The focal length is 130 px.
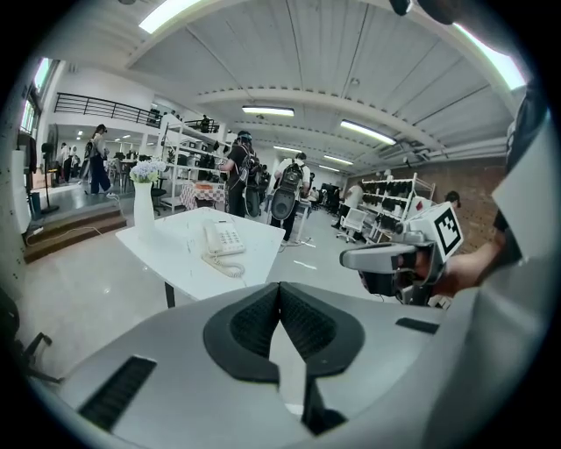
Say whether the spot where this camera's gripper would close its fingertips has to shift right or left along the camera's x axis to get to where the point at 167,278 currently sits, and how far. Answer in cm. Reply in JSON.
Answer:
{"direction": "left", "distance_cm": 34.5}

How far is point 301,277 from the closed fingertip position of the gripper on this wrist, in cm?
164.9

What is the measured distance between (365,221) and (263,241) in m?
3.971

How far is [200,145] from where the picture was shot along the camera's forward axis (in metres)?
2.698

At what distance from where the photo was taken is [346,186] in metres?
4.768

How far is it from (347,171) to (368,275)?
5487 mm

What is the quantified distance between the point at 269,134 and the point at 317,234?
13.342 ft

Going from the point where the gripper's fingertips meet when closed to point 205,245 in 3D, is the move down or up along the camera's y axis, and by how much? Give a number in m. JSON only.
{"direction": "down", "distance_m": 0.049}

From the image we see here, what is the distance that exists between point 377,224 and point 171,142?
528.0cm

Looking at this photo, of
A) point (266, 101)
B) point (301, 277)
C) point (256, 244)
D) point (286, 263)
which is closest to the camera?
point (256, 244)

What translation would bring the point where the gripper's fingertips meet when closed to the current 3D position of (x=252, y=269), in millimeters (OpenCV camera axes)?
(-107, 125, 359)

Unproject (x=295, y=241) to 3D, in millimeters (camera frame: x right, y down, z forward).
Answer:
(309, 380, 2490)

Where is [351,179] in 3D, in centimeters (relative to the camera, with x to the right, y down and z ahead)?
(281.6, -165.6, 464.7)

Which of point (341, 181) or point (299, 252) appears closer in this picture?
point (299, 252)

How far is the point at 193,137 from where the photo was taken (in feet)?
8.909

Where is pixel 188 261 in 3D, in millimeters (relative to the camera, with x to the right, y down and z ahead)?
(-330, 144, 410)

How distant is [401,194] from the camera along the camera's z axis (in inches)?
90.48

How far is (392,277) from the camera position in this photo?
16.3 cm

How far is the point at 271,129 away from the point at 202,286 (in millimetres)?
5003

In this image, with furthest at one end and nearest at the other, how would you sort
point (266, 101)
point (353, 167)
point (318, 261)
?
point (353, 167), point (266, 101), point (318, 261)

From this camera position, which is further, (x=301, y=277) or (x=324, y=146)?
(x=324, y=146)

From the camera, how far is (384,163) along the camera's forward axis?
11.955ft

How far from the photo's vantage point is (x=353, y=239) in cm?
337.4

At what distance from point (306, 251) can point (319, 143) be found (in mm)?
4101

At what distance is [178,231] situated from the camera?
57.6cm

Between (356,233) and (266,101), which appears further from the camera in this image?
(356,233)

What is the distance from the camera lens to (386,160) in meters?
3.305
